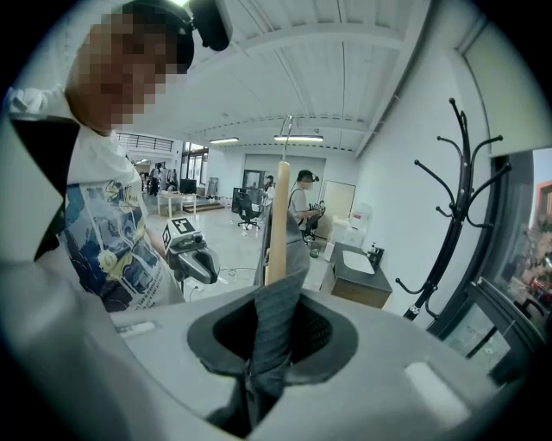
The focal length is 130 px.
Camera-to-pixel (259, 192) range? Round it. 4.5 m
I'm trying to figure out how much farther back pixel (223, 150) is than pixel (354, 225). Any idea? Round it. 2.9 m
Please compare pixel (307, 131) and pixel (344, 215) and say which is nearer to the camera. Pixel (307, 131)
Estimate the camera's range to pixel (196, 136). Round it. 3.8 m
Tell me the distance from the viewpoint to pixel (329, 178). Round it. 3.9 m
